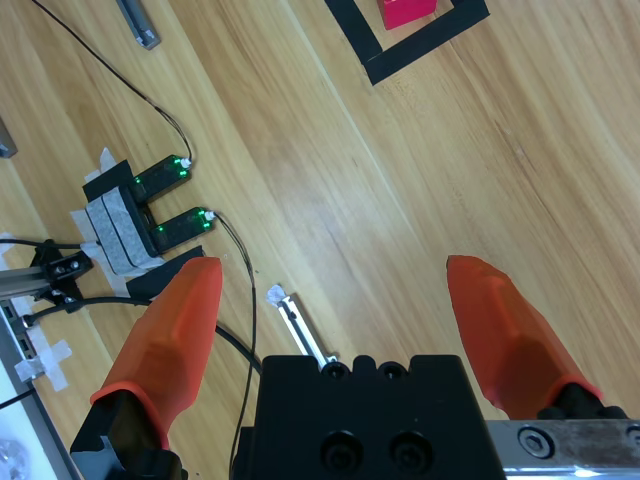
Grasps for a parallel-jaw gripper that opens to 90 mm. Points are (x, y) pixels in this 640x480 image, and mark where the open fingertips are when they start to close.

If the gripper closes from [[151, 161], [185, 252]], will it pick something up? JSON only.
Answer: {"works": true}

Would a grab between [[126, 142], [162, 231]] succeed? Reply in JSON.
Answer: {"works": false, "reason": "finger_hits_object"}

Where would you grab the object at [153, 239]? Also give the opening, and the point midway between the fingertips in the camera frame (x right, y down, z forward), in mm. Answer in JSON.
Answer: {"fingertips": [[139, 168], [176, 258]], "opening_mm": 90, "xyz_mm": [-149, -32, 360]}

